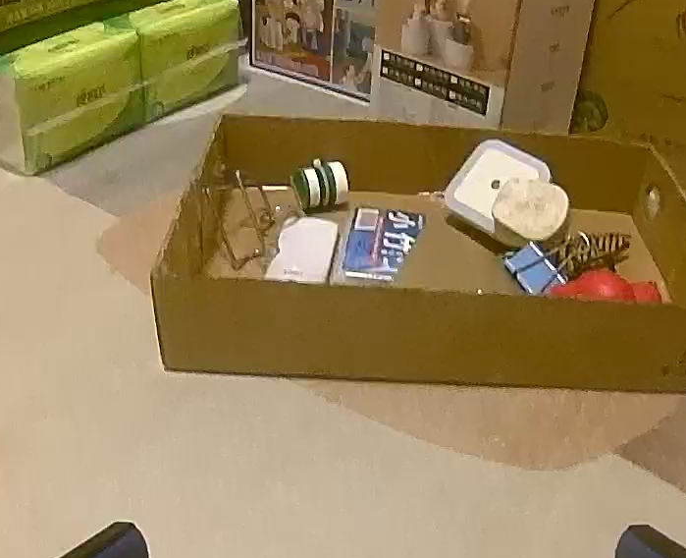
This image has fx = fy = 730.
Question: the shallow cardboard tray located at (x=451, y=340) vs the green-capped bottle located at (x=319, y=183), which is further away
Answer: the green-capped bottle

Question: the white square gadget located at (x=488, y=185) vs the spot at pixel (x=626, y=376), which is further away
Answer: the white square gadget located at (x=488, y=185)

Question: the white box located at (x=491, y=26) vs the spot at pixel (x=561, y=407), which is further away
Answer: the white box located at (x=491, y=26)

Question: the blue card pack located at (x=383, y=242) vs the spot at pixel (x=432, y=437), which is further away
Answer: the blue card pack located at (x=383, y=242)

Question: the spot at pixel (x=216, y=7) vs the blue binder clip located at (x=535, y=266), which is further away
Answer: the spot at pixel (x=216, y=7)

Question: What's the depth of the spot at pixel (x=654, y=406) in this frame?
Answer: 15.5 in

